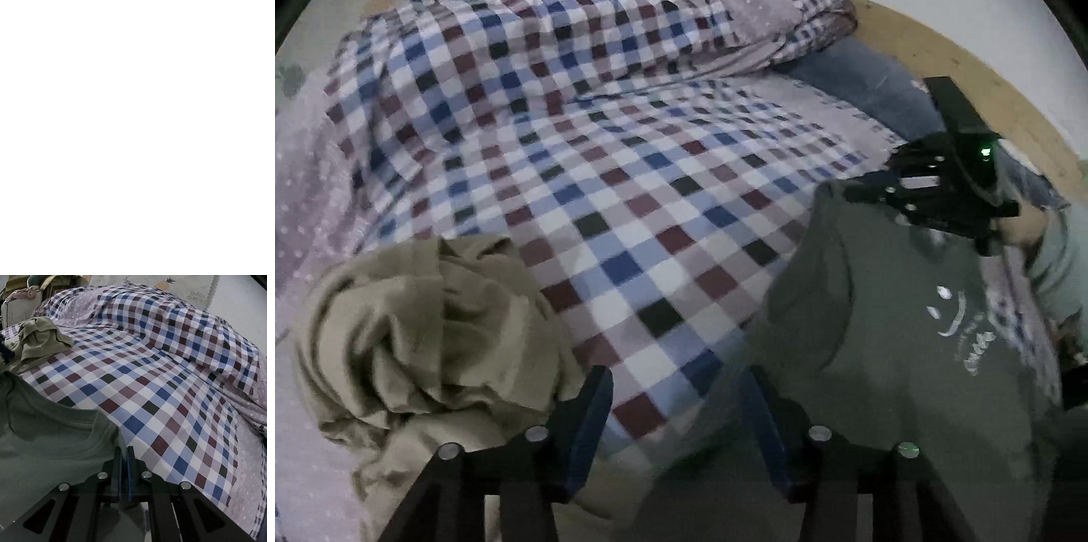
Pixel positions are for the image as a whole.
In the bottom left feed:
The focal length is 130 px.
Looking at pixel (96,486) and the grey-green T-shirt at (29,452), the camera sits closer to pixel (96,486).
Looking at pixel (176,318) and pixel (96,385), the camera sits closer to pixel (96,385).
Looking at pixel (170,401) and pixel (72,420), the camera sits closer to pixel (72,420).
